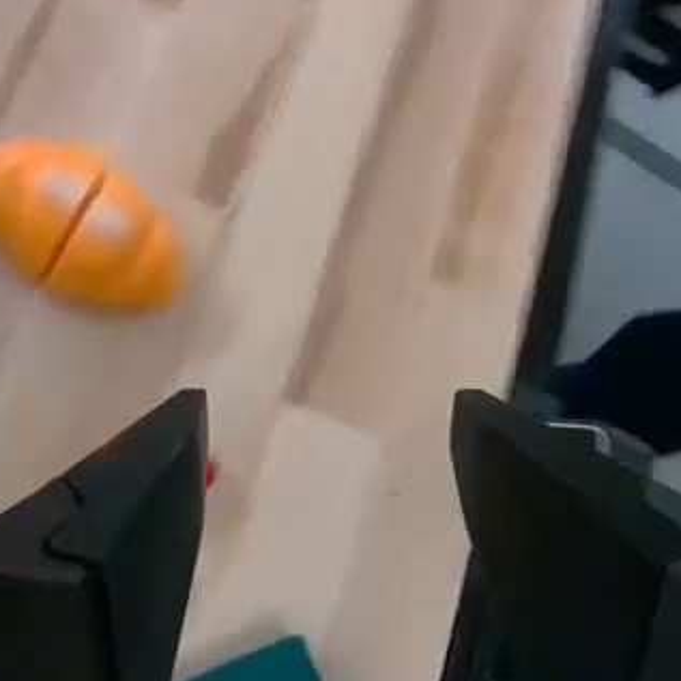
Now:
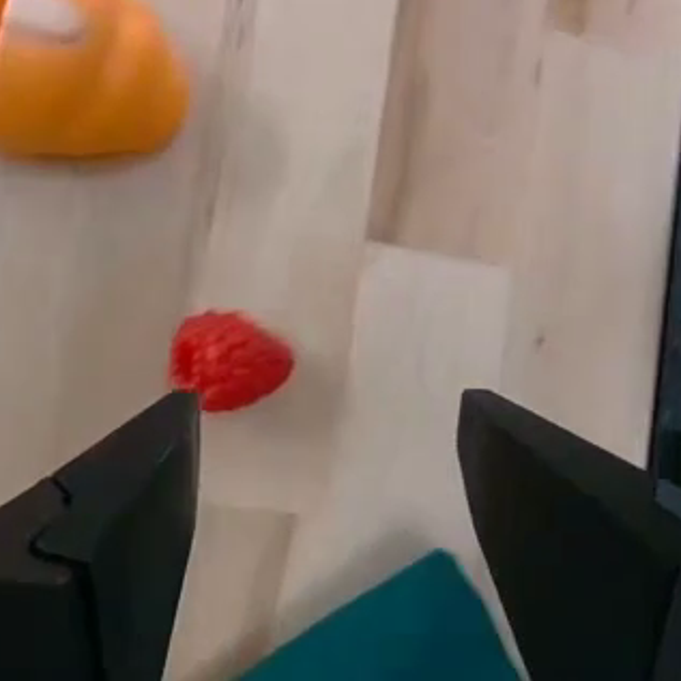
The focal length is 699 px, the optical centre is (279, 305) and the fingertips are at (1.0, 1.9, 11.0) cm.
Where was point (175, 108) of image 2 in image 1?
[170, 289]
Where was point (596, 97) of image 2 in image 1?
[458, 331]
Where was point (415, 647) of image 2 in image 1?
out of view
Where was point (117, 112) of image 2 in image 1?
[135, 288]
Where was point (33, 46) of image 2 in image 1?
[97, 241]
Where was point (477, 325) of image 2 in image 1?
[350, 474]
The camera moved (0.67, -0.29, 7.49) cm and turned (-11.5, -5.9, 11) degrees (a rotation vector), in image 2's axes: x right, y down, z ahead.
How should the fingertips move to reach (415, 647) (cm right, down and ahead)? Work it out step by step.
Match in image 1: out of view, so can't triangulate
Depth: about 16.2 cm
Right of the camera = (x - centre x) * depth / focal length = (415 - 279) * 16.2 / 699 = 3.2 cm
Down from the camera = (y - centre y) * depth / focal length = (647 - 305) * 16.2 / 699 = 7.9 cm
From the fingertips = (right, down, depth) - fingertips = (3.2, 7.9, 16.2) - (1.0, 1.9, 11.0) = (2.2, 6.0, 5.2) cm
Between the fingers? no
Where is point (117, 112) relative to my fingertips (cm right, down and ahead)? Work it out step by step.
Match in image 1: (135, 288)
Lens distortion: small
With the camera's turn undone = (135, 288) rotated by (11.5, 5.9, -11) degrees = (192, 169)
Disparity in x = 192 - 117 = 75 px
Pixels from centre = 192 - 279 = -87 px
Depth = (focal length * move right - pixels from centre * move ahead) / disparity = (699 * 0.67 - (-87) * 7.49) / 75 = (468.33 - (-651.63)) / 75 = 1119.96 / 75 = 14.9 cm
Right of the camera = (x - centre x) * depth / focal length = (117 - 279) * 14.9 / 699 = -3.5 cm
Down from the camera = (y - centre y) * depth / focal length = (112 - 305) * 14.9 / 699 = -4.1 cm
From the fingertips = (right, down, depth) - fingertips = (-3.5, -4.1, 14.9) - (1.0, 1.9, 11.0) = (-4.5, -6.0, 3.9) cm
Between the fingers? no
